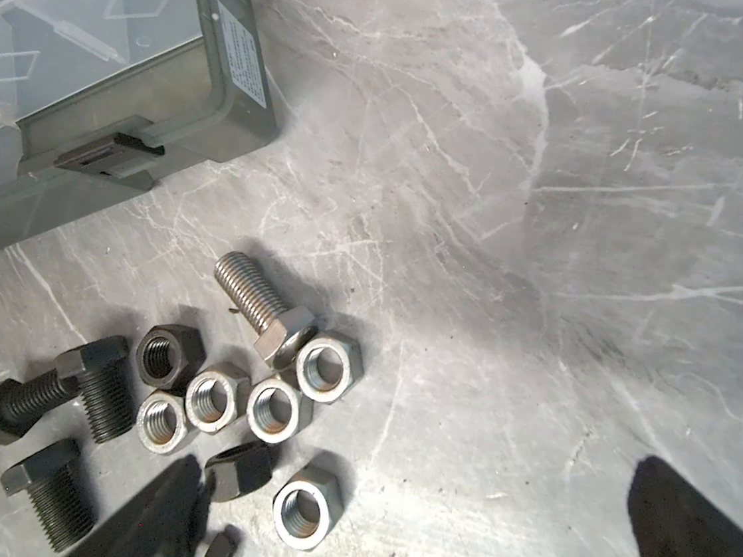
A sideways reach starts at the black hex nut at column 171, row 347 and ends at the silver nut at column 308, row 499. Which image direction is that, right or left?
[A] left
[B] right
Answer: B
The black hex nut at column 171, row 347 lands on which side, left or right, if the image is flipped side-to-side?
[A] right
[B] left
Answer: A
